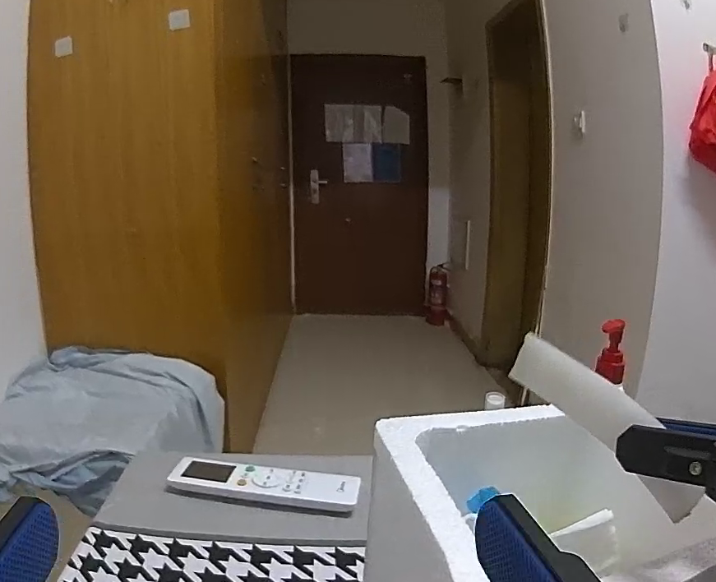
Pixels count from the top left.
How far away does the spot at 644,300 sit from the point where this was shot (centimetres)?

138.1

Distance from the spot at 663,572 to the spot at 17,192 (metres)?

1.559

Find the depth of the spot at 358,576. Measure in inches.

14.2

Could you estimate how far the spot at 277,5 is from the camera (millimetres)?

2796

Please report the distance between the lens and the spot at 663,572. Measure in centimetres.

15.6

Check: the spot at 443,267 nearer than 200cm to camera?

No

